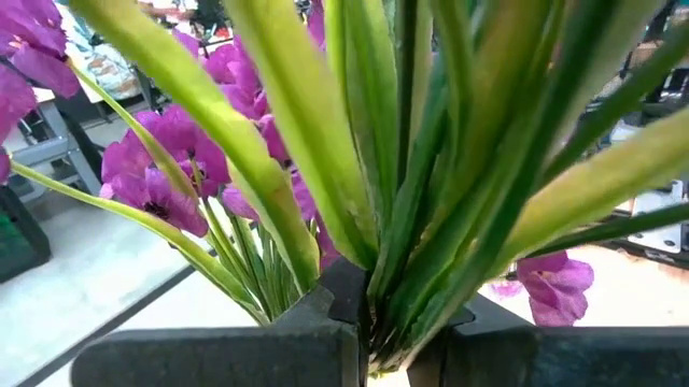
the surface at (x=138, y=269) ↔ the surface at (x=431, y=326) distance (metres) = 2.16
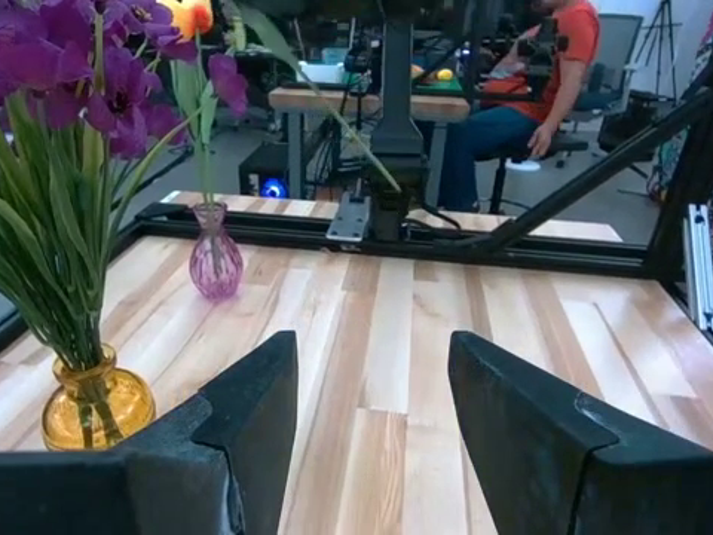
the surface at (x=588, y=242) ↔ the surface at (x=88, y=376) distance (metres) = 0.67
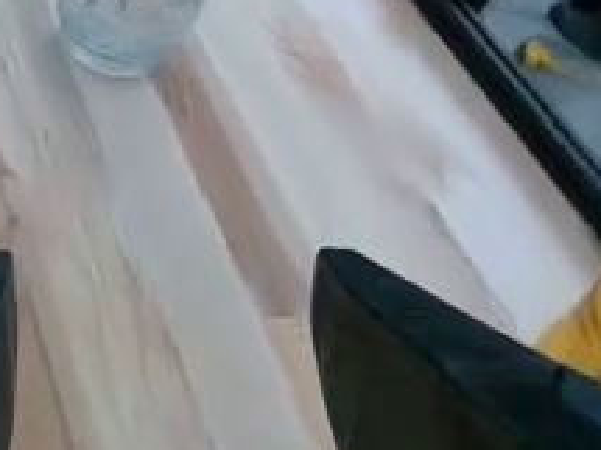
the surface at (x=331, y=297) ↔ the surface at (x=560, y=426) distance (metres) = 0.04
